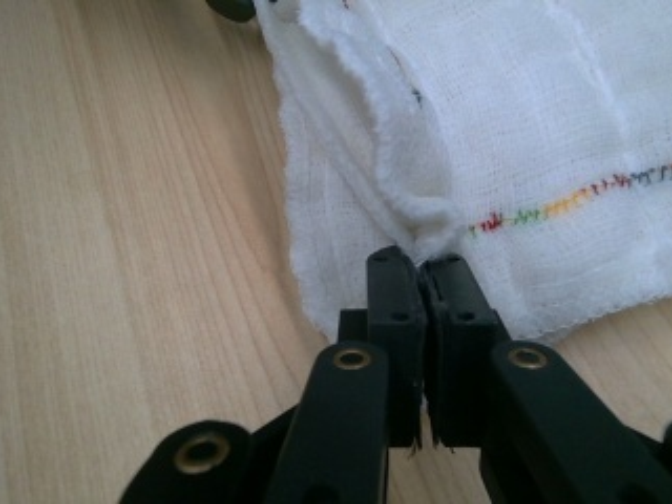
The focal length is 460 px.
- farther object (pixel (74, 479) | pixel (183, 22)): pixel (183, 22)
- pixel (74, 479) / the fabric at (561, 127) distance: 14.7 centimetres
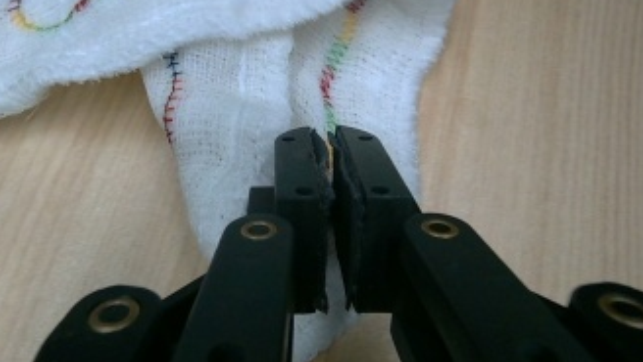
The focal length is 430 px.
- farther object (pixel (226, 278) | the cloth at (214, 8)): the cloth at (214, 8)
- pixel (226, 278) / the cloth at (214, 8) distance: 6.9 centimetres
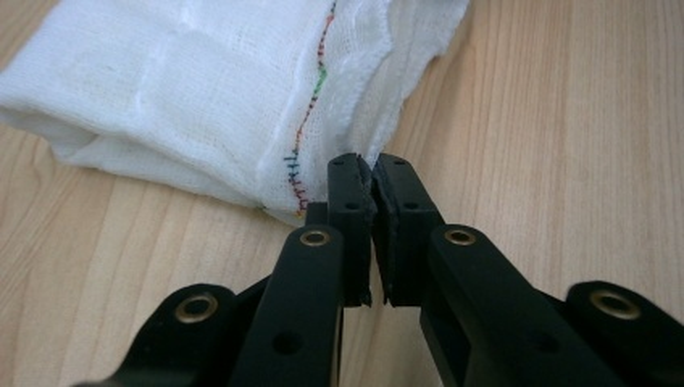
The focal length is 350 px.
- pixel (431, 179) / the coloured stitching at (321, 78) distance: 5.1 centimetres
